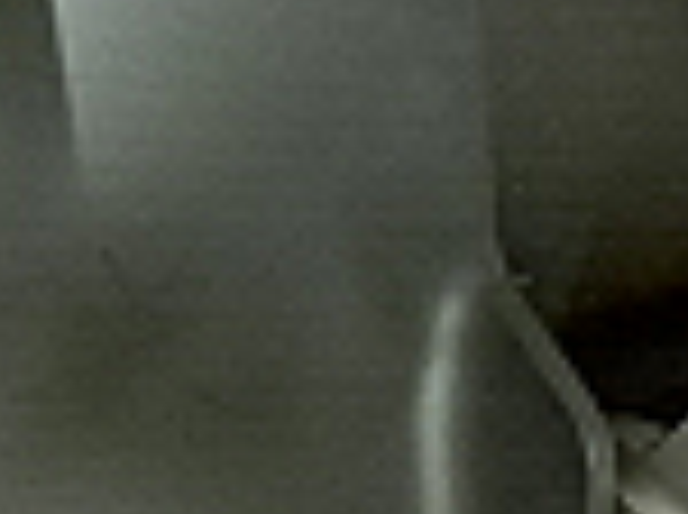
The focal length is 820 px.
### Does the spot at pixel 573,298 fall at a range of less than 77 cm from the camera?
yep

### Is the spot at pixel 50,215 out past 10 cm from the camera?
yep

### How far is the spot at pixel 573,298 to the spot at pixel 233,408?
Best guess: 15.2 cm.

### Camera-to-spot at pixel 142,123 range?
Maybe 20.5 cm.

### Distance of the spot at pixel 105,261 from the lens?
It's 20.6 cm away.

